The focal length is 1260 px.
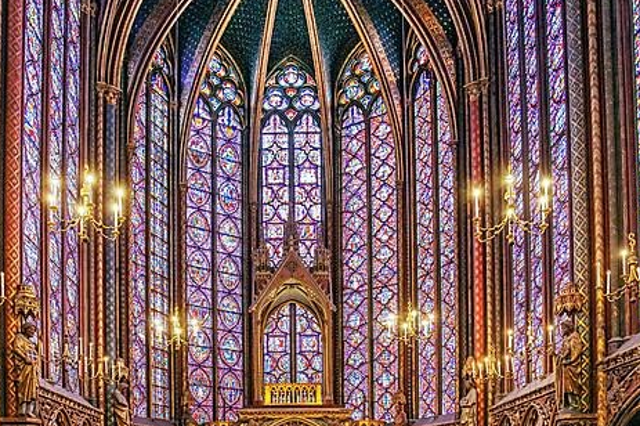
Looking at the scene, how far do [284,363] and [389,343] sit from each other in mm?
3717

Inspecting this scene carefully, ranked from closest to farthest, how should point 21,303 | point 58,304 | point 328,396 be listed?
point 21,303 → point 58,304 → point 328,396

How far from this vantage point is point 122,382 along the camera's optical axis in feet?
113

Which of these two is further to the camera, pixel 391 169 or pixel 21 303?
pixel 391 169

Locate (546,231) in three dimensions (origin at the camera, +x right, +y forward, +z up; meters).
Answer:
(4.98, 27.81, -0.41)

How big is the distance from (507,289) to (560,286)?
613 centimetres

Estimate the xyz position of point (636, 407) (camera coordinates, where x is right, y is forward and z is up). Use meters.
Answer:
(5.25, 21.04, -3.22)

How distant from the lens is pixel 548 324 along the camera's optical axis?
27.7m

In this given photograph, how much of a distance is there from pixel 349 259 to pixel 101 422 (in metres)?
14.0

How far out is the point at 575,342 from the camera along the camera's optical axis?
76.1 ft

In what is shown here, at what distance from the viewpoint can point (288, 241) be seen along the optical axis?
40.7 metres

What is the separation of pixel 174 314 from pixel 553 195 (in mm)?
17348

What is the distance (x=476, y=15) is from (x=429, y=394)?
493 inches

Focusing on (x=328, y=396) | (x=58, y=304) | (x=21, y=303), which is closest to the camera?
(x=21, y=303)

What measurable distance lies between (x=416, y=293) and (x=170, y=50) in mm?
11791

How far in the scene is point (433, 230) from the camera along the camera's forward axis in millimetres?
40364

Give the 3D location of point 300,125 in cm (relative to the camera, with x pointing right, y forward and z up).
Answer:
(-71, 4622, 322)

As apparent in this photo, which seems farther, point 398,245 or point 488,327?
point 398,245

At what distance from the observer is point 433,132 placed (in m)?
41.1

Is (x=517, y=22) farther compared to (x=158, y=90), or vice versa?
(x=158, y=90)

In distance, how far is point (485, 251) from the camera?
3398cm

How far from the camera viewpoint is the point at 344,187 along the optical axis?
4543 cm

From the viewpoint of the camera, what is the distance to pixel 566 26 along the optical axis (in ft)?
84.1
